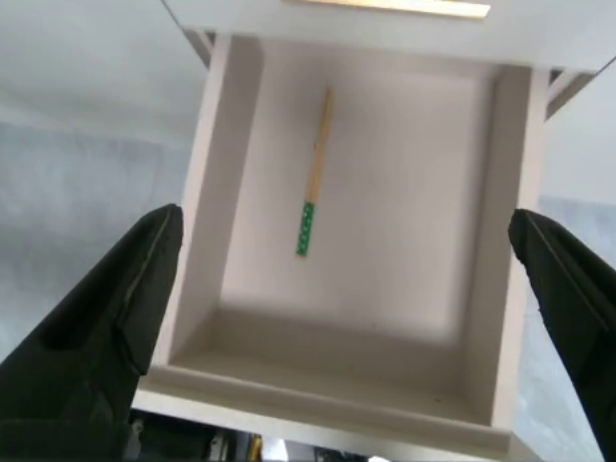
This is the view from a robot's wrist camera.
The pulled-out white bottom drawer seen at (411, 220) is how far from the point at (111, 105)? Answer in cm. 49.5
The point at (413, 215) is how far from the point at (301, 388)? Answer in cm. 27.9
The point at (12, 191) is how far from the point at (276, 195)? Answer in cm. 77.6
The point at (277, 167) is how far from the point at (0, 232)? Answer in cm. 79.7
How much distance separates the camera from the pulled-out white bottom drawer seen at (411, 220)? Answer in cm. 58.0
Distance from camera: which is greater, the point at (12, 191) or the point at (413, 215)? point at (12, 191)
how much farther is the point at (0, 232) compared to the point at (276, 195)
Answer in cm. 42.6
